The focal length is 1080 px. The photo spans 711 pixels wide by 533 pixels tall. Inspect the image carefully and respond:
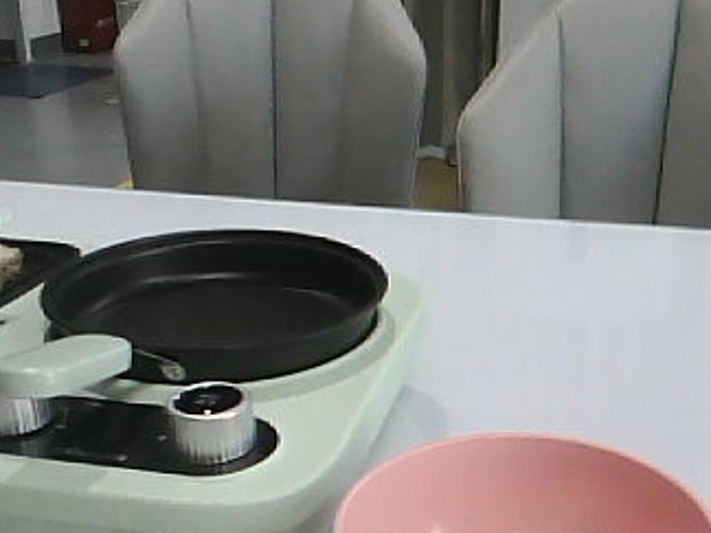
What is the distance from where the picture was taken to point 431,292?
74.3 cm

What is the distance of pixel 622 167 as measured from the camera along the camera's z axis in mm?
1320

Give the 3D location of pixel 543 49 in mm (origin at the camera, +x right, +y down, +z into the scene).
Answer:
(227, -263, 1310)

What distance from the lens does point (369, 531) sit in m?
0.380

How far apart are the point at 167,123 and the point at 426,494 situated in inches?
56.48

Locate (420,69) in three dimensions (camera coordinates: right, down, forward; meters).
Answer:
(0.103, -0.309, 1.712)

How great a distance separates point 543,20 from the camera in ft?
4.343

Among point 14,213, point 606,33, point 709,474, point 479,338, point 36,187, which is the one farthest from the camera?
point 606,33

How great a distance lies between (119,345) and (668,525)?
22.0cm

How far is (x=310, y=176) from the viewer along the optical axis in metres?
1.854

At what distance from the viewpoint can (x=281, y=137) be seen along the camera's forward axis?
6.079ft

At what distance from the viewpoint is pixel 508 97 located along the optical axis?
129.2cm

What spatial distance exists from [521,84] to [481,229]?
46.7 cm

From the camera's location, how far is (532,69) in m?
1.304

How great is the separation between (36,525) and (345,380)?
0.459 feet

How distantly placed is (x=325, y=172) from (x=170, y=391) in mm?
1395

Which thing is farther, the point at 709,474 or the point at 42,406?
the point at 709,474

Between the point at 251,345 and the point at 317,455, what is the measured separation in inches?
2.84

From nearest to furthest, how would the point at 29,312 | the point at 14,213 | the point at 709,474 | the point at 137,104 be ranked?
the point at 709,474, the point at 29,312, the point at 14,213, the point at 137,104

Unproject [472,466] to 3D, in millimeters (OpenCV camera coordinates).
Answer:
(46, 78, 418)

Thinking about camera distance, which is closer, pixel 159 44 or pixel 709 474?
pixel 709 474

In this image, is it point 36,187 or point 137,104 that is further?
point 137,104

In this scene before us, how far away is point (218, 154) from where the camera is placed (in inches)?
72.17
